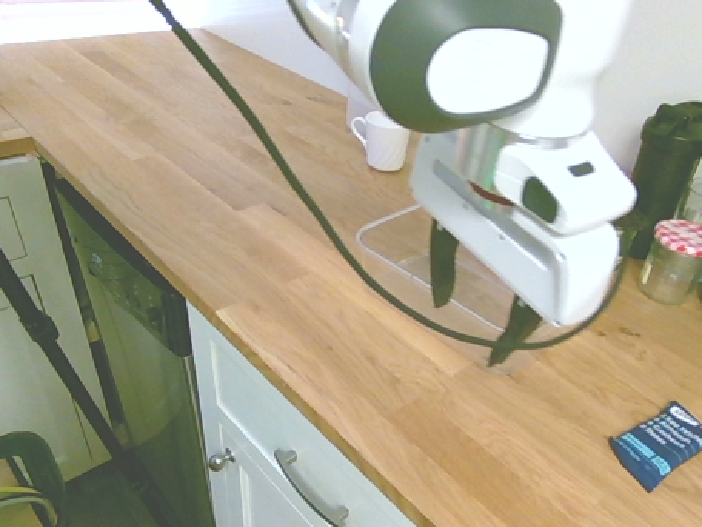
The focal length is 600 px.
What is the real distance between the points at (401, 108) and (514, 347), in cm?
26.1
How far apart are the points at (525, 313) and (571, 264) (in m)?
0.082
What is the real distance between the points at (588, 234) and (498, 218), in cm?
7.8
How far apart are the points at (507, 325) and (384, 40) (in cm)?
26.1
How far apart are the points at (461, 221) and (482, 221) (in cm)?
2.7
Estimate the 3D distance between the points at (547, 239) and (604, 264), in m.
0.043
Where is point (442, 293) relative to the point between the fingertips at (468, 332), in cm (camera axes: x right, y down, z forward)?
-2.4, -3.6, 0.8
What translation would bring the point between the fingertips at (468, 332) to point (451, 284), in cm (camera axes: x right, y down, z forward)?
-1.5, -4.5, 0.7
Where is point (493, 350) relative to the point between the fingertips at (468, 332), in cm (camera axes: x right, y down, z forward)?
1.5, 1.5, -4.4
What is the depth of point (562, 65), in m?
0.339
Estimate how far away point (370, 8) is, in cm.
31.3
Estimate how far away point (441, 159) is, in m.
0.493
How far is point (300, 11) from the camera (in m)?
0.389
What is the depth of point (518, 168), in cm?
39.2
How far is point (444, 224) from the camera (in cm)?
52.5
